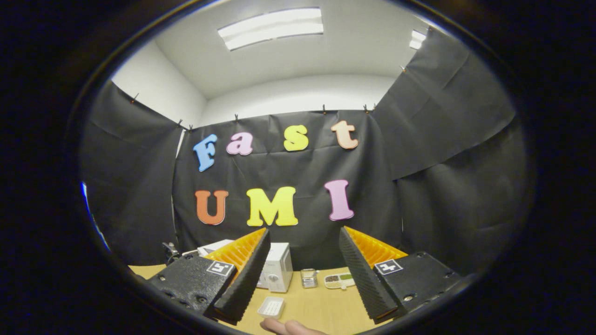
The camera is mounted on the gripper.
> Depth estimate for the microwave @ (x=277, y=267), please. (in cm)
48.2cm
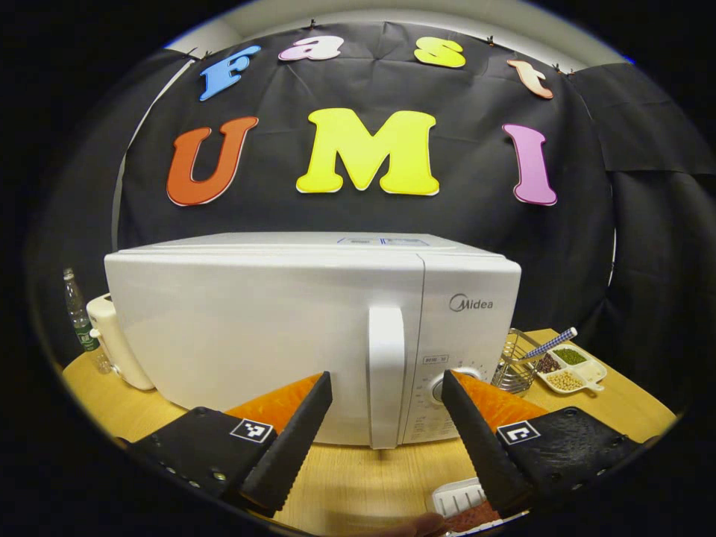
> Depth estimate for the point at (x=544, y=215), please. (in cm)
55.7cm
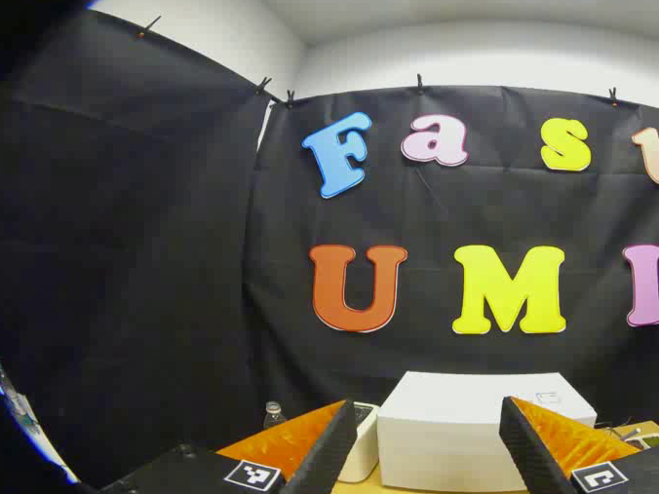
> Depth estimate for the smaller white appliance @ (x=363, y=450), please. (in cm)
49.8cm
